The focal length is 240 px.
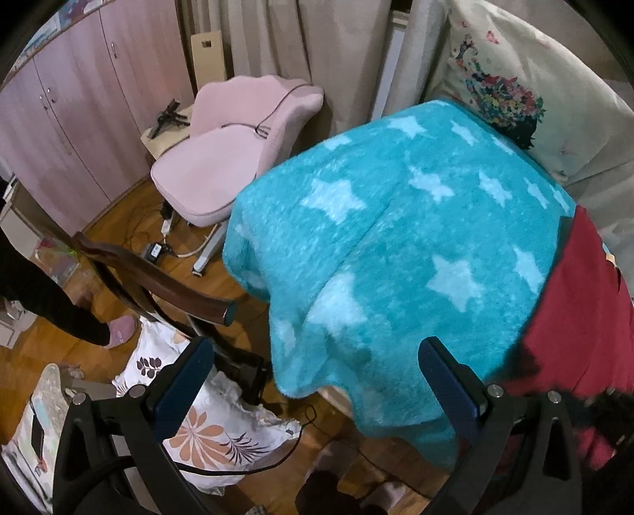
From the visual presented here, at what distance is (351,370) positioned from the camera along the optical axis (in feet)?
0.59

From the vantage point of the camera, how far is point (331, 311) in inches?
6.74

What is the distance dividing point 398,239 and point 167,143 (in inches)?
42.70

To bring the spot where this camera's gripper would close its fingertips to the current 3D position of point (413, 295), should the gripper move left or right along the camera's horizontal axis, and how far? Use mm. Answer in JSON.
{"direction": "right", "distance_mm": 74}

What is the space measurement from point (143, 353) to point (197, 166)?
22.64 inches

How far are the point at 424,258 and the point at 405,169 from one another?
108 mm

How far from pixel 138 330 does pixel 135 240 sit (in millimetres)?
512

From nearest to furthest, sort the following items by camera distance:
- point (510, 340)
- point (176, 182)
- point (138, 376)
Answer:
1. point (510, 340)
2. point (138, 376)
3. point (176, 182)

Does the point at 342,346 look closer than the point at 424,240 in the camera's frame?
Yes

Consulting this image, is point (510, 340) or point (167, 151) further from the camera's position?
point (167, 151)

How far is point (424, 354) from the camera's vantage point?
10.1 centimetres

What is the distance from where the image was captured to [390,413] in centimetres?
16.9

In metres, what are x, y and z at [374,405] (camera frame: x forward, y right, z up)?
(0.179, 0.050, -0.119)

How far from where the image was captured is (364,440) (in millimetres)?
674

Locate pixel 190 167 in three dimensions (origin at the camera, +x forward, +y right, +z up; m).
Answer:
(0.670, -0.407, 0.321)

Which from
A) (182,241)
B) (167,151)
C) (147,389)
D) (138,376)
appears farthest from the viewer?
(182,241)

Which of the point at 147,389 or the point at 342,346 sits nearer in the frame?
the point at 147,389

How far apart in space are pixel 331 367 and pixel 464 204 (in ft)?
0.70

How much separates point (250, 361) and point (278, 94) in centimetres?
89.5

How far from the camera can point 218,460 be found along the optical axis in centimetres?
37.8

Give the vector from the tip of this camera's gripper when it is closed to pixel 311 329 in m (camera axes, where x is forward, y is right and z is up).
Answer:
(0.053, -0.003, -0.014)

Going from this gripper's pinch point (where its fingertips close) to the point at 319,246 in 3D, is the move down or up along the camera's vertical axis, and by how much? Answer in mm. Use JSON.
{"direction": "up", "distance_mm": 50}

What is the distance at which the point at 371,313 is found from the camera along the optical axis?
167 millimetres

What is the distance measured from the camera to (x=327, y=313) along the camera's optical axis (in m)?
0.17

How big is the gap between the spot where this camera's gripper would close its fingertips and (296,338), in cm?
7.6

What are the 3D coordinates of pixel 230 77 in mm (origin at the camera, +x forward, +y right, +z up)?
(794, -378, 842)

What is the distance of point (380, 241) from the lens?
188 millimetres
